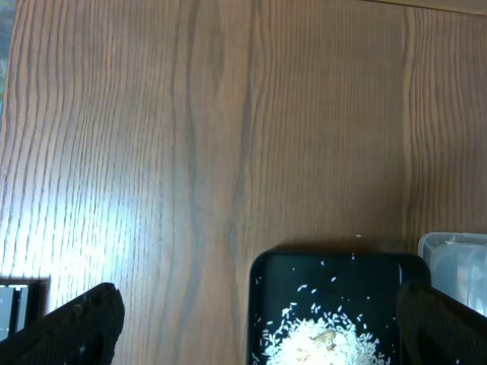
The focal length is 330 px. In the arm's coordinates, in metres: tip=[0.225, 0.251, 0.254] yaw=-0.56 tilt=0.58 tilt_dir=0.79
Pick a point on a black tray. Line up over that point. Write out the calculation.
Black tray: pixel (370, 275)
Spot straight below the gripper: (221, 240)
Offset right in the picture ≈ 0.168 m
Offset up in the picture ≈ -0.038 m
Picture right, in the arm's axes = (cos(yaw), sin(yaw)) = (cos(-0.56), sin(-0.56)) = (0.847, -0.531)
Picture up, in the arm's axes = (-sin(yaw), cos(yaw)) = (0.531, 0.847)
Move = offset right × picture right + offset up × picture up = 0.168 × (0.847, -0.531) + (-0.038) × (0.531, 0.847) = (0.122, -0.121) m
Goal = tip + move = (0.225, 0.251) + (0.122, -0.121) = (0.347, 0.130) m
Length of the move = √(0.122² + (-0.121)²) = 0.172 m
Already lined up (within 0.02 m)? 0.172 ≥ 0.02, so no
